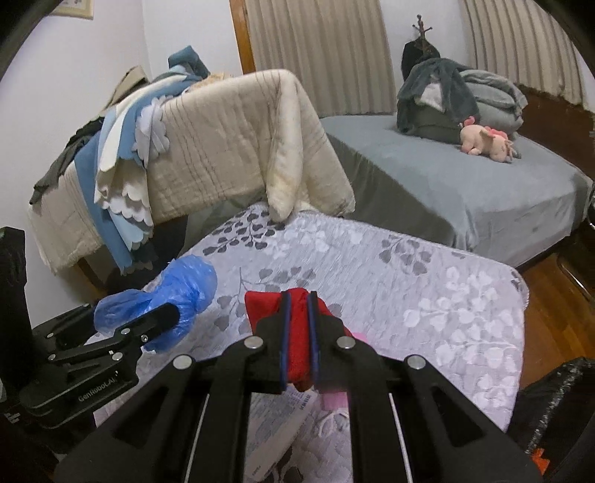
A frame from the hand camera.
Input: Given the surface at (456, 232) and the surface at (367, 413), return the one farther from the camera.
Output: surface at (456, 232)
Input: Estimate the real-world distance between the surface at (367, 59) and the surface at (185, 82). (Unit: mm) Leave out the unit.
Output: 2225
Input: Please report the distance between the lens and the surface at (251, 349). (Unit: mm) Leave out the unit.
Output: 75
Input: What distance is the surface at (185, 82) from the camera at? (Unit: mm) Leave out the unit.
Output: 487
Input: Give the depth of the surface at (367, 59) relative to the camera. (Unit: mm) Leave out the unit.
Output: 1754
Input: the depth at the surface at (469, 158)? (Unit: mm) Leave out the unit.
Output: 733
